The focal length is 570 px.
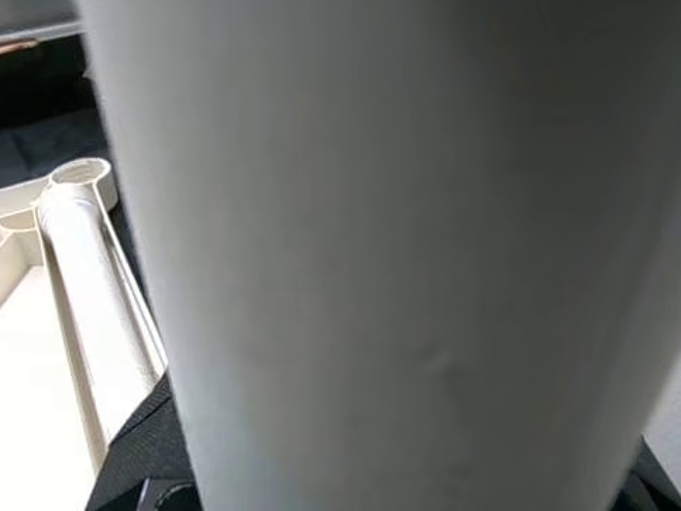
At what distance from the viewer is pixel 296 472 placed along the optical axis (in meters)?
0.060

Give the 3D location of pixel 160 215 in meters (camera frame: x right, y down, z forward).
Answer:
(-0.016, -0.004, 0.050)

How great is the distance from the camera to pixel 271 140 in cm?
4.4

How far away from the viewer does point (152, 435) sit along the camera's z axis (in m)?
0.068

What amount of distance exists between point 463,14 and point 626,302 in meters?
0.029

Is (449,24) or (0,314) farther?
(0,314)

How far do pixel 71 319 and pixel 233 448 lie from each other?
1.109 feet

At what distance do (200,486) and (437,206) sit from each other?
41mm

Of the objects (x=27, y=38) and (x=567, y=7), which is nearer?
(x=567, y=7)

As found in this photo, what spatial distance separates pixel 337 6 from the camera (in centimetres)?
4.0

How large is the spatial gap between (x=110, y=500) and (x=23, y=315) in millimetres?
363

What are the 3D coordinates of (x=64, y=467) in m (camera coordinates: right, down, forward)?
(-0.138, 0.106, 0.276)

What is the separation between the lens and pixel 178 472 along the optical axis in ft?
0.209

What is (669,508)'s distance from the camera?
0.067 metres

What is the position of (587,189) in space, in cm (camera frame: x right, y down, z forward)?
(1.9, -0.5, 4.5)

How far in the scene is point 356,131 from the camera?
4.4 centimetres

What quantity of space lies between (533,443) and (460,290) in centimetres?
2.0

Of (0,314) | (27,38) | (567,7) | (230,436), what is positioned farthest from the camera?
(27,38)

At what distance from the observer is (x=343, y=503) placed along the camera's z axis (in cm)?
6.2

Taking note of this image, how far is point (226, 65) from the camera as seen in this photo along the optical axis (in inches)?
1.64

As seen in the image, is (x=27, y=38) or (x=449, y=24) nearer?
(x=449, y=24)

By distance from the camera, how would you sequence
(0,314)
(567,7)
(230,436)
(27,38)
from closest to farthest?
(567,7) < (230,436) < (0,314) < (27,38)

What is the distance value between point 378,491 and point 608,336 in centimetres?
2.8
